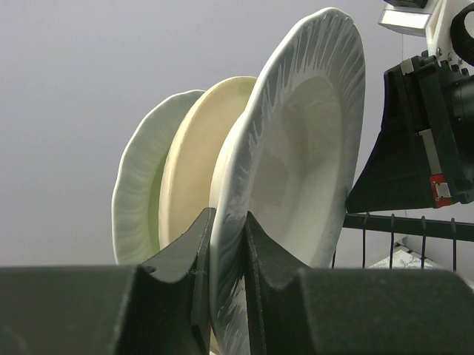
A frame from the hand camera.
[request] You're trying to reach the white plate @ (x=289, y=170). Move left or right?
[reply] right
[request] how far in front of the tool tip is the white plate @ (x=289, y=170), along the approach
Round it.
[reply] approx. 6 centimetres
